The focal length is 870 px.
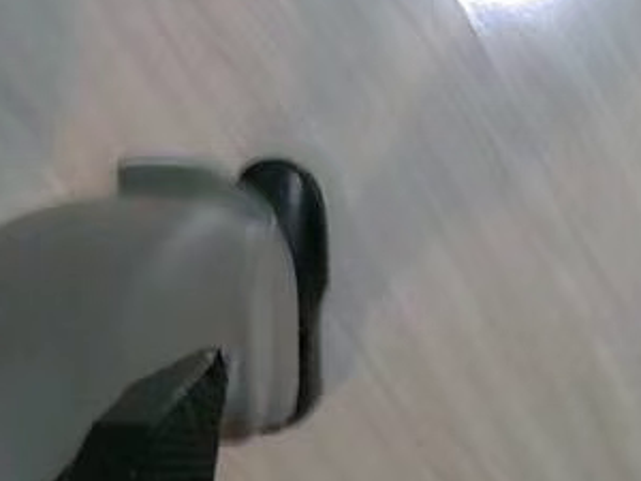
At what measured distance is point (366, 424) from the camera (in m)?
0.635

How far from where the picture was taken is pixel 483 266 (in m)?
0.603

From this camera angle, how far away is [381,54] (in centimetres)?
59.4

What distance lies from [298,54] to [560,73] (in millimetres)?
180

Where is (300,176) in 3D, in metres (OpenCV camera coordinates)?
(-0.013, -0.043, 0.591)

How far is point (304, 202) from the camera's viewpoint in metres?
0.590

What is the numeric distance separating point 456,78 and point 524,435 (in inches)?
10.33

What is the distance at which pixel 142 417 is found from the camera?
0.298 ft

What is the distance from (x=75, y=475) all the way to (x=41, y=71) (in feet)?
1.890

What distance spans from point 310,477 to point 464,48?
0.331 meters

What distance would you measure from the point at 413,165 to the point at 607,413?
0.231 m

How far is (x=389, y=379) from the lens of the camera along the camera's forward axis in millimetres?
625

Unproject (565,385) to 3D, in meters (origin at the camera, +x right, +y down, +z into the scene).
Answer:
(0.178, 0.106, 0.613)

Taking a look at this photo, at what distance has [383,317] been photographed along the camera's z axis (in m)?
0.617

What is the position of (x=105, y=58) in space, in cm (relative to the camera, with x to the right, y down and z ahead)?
(-14.5, -12.3, 61.2)

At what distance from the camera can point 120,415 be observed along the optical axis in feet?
0.302

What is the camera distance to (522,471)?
62.5cm

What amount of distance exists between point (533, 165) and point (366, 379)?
0.194m
